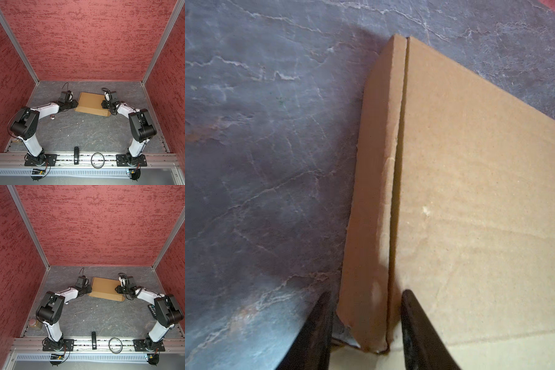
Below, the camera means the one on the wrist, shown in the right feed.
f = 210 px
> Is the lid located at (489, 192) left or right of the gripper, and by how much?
right: 8.1 cm
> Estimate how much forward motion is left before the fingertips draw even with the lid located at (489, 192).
5.7 cm
